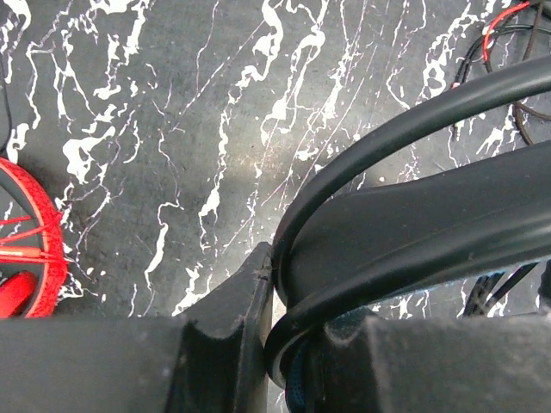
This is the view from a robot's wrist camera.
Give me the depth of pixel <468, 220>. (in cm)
6.4 cm
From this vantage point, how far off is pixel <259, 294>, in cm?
9.5 cm
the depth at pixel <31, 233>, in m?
0.294 m
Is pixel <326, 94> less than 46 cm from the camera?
yep
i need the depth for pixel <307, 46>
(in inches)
14.0 in
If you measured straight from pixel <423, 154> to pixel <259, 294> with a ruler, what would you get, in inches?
12.8 in
